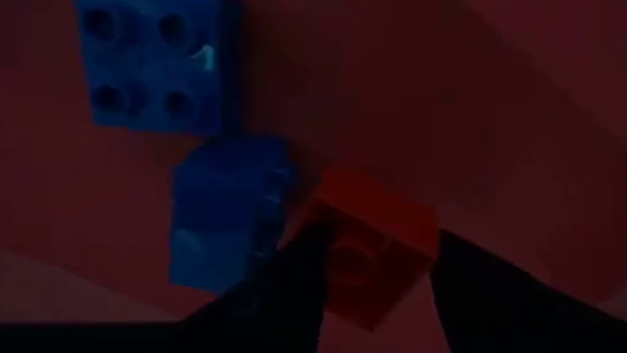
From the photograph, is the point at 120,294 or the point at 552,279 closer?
the point at 552,279

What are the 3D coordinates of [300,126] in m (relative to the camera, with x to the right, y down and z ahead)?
(-0.004, -0.015, 0.115)

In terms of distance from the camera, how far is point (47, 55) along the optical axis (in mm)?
115

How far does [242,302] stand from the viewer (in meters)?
0.065

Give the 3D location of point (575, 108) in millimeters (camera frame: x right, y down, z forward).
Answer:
(74, -19, 104)

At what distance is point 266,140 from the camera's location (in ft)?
0.374

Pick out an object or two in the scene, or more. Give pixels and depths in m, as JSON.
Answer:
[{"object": "small red block", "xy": [364, 254], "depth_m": 0.098}, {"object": "square four-stud blue block", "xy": [156, 61], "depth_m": 0.089}, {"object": "small blue block", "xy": [226, 225], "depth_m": 0.096}]

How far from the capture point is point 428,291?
0.435 ft

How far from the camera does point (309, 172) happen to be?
0.394 feet

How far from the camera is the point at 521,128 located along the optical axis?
10.7cm

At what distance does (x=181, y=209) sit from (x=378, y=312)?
57mm

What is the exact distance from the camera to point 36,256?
144 mm

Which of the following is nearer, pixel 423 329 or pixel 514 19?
pixel 514 19

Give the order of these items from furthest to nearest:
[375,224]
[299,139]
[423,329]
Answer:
[423,329] > [299,139] > [375,224]

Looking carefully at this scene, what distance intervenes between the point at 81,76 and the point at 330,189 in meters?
0.079

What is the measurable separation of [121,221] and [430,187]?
101 mm

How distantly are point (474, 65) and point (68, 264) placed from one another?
149 millimetres

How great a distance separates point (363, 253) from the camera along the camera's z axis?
98mm
